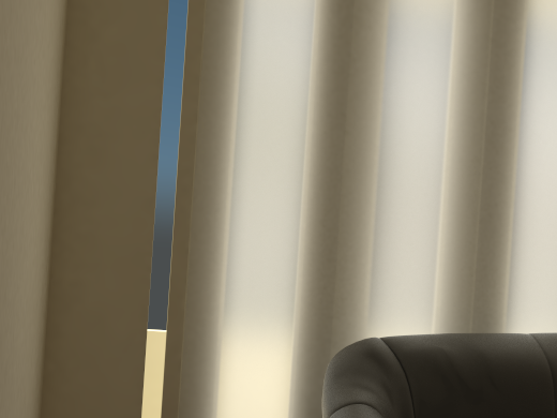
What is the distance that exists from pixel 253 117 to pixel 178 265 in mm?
607

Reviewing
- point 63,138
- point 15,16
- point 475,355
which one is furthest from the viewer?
point 63,138

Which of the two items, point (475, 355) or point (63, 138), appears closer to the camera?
point (475, 355)

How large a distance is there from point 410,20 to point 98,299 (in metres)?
1.56

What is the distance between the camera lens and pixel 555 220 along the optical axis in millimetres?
3674

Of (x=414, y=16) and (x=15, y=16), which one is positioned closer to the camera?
(x=15, y=16)

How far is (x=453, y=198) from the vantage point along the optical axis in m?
3.62

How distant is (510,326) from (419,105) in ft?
3.04

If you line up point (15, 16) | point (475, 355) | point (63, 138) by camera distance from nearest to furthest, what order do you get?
1. point (15, 16)
2. point (475, 355)
3. point (63, 138)

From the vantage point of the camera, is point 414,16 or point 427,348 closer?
point 427,348

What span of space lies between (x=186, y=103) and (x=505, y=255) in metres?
1.34

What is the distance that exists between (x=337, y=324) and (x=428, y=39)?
1139 mm

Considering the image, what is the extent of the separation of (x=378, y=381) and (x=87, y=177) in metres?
1.26

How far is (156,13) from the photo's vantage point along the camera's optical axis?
11.6 feet

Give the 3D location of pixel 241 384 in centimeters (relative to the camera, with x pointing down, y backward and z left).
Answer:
(65, -349, 14)

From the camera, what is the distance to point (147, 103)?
351 cm

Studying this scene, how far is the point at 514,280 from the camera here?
12.0 ft

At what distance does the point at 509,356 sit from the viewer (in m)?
3.25

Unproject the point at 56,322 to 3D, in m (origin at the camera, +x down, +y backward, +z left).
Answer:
(0.40, -3.44, 0.79)

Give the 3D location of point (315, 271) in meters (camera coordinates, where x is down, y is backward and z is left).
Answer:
(0.23, -3.54, -0.14)

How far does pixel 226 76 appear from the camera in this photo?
3533mm

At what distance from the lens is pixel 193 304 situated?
3.48 m

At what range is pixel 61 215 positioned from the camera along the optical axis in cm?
346
